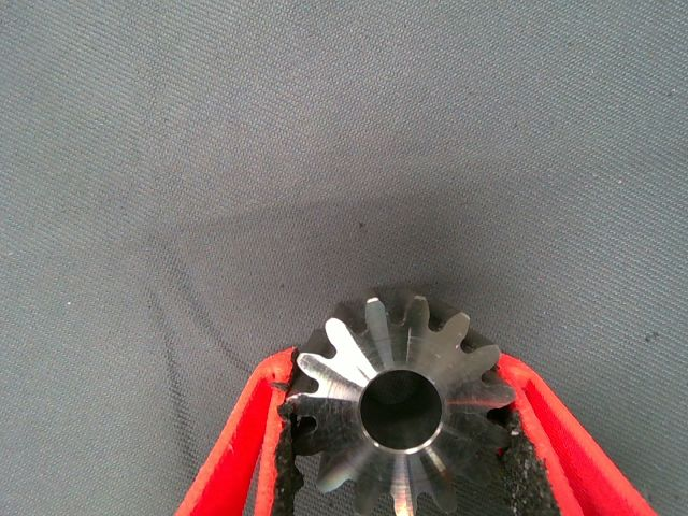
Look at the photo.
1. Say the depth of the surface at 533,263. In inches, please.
Along the camera's viewing axis, the surface at 533,263 is 4.1 in out.
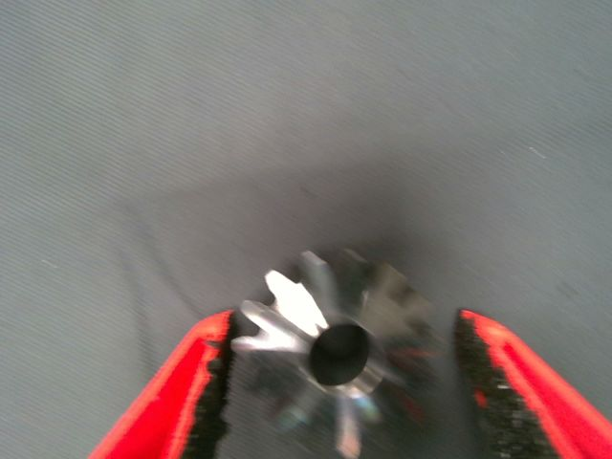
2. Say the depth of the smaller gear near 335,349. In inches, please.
Along the camera's viewing axis, the smaller gear near 335,349 is 3.1 in out.
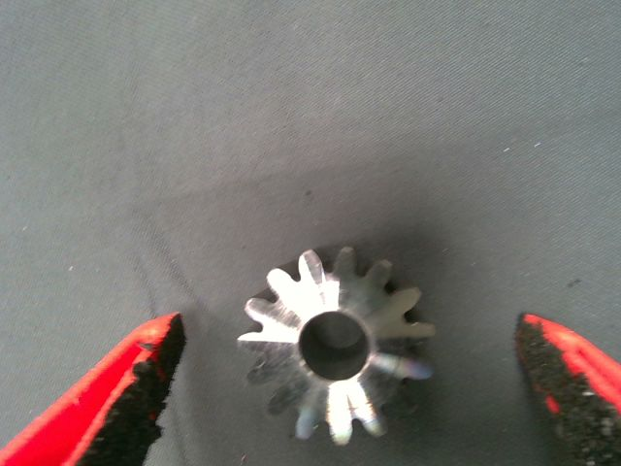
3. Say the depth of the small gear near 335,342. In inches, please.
Along the camera's viewing axis, the small gear near 335,342 is 4.2 in out.
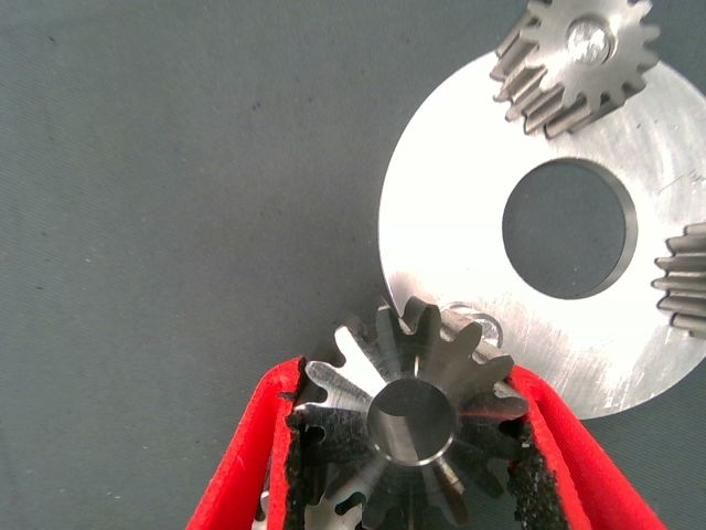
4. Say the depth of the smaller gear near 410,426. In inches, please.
Along the camera's viewing axis, the smaller gear near 410,426 is 2.9 in out.
